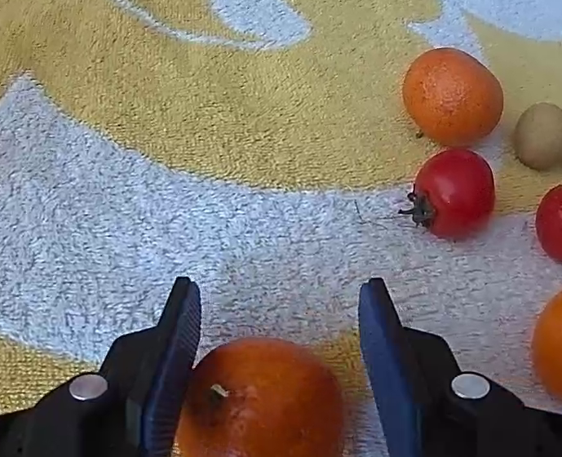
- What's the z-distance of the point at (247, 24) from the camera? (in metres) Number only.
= 0.221
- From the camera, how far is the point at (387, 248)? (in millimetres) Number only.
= 160
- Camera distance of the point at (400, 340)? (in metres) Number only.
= 0.094
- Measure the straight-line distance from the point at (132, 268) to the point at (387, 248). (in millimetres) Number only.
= 80
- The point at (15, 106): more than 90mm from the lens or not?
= Yes.
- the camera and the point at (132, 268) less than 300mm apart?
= Yes.
